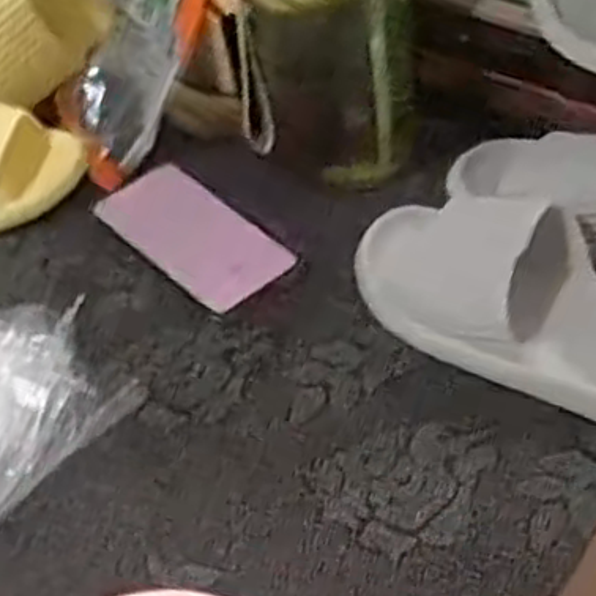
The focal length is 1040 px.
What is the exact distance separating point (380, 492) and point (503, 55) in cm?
36.5

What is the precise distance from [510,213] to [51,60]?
0.403 m

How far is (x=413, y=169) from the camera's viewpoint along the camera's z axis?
2.639ft

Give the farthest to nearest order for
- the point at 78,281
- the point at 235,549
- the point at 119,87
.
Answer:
the point at 119,87, the point at 78,281, the point at 235,549

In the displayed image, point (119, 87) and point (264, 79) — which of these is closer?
point (264, 79)

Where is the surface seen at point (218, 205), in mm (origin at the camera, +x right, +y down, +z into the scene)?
(-56, -65, 773)

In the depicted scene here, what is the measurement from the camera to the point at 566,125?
782 mm

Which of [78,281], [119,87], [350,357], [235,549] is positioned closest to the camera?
[235,549]

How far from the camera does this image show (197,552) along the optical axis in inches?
23.04

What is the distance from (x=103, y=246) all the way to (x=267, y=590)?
11.73 inches

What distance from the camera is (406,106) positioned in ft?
2.580

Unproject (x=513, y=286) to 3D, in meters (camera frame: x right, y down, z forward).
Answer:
(0.133, -0.008, 0.634)

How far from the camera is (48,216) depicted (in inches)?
31.58

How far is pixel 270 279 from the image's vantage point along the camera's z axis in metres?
0.712

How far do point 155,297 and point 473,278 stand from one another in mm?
219

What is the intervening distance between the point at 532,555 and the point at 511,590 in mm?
25

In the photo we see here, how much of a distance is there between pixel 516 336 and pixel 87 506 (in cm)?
27.2

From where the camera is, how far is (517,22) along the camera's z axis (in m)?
0.770

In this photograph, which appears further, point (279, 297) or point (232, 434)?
point (279, 297)

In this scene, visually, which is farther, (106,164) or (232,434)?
(106,164)

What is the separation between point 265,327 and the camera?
2.274 feet

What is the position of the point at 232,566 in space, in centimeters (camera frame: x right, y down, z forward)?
(-3.7, 15.1, 57.8)

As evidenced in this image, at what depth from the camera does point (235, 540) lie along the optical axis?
0.587 metres
